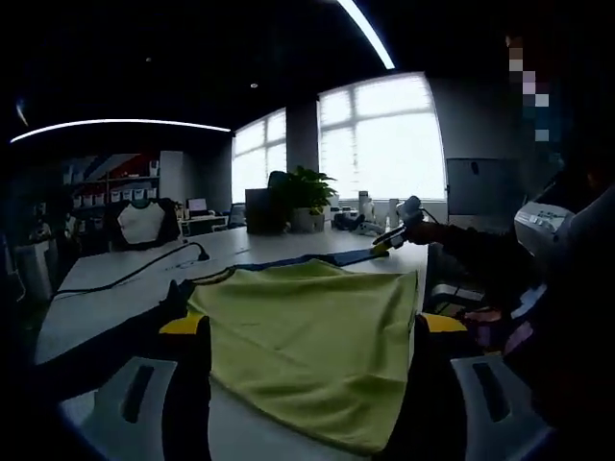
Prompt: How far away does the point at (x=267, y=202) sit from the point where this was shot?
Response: 1135 millimetres

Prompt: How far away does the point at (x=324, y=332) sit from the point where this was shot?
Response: 226 millimetres

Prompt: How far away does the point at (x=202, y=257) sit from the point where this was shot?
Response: 551 millimetres

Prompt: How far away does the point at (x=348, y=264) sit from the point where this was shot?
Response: 506 millimetres

